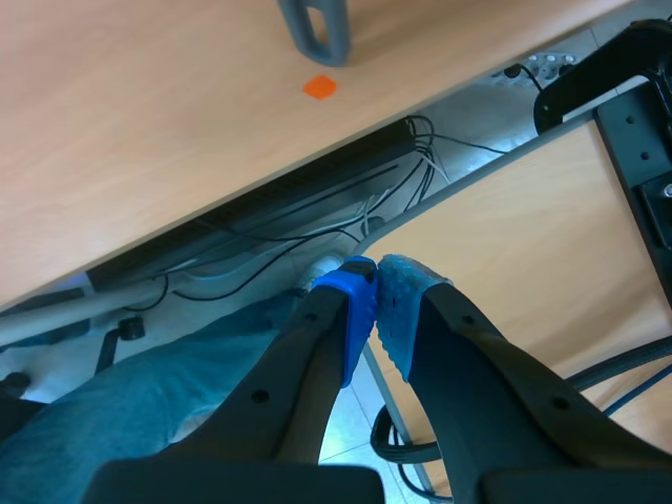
Question: Could you estimate how far point (562, 415) is from the camera? I need it in meters.
Answer: 0.064 m

Question: Which is closer to the camera if you compare point (91, 386) and point (169, 317)?
Answer: Point (91, 386)

Question: What is the Euclidean distance between point (191, 324) and point (525, 399)? I need it in meters.
Answer: 1.163 m

Question: What's the distance to point (525, 399) from the camera position? I need it in meters.
Answer: 0.067 m

